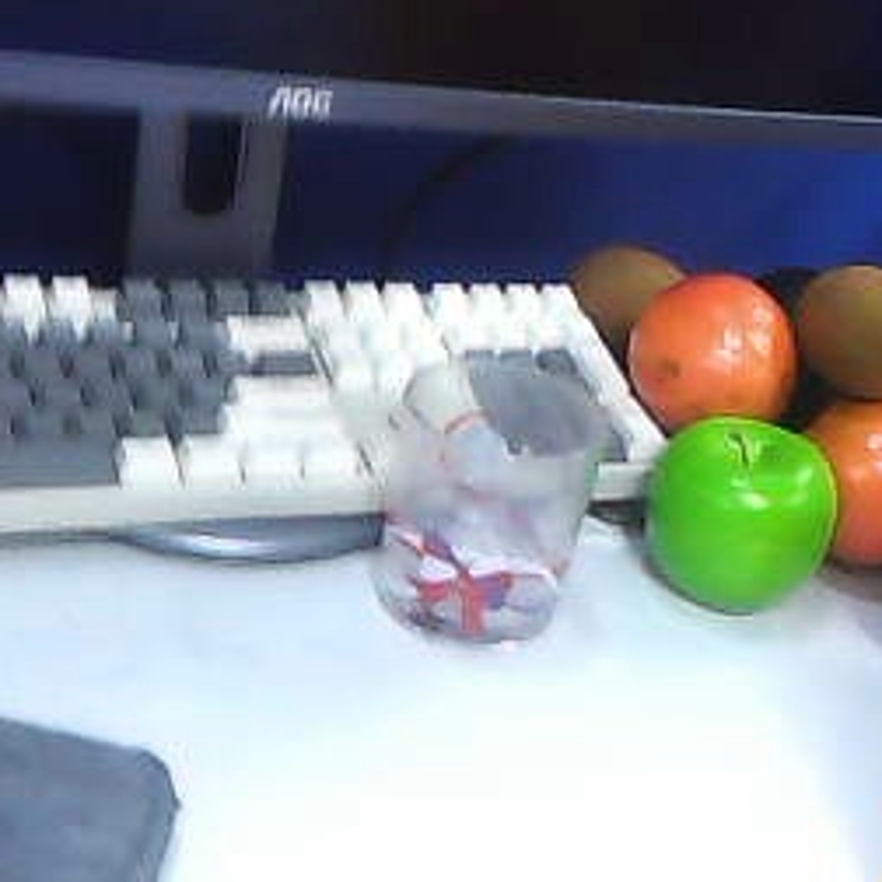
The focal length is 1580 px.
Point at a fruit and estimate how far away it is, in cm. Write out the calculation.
Pixel: (743, 498)
Edge pixels: (708, 604), (768, 425)
Size in pixels = sqrt((768 - 708)**2 + (604 - 425)**2) = 189 px
True size ~ 8.0 cm
Distance = focal length * true size / size in pixels = 1580 * 8.0 / 189 = 66.9 cm
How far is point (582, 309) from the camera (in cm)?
77.5
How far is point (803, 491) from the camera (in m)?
0.655
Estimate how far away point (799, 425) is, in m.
0.728
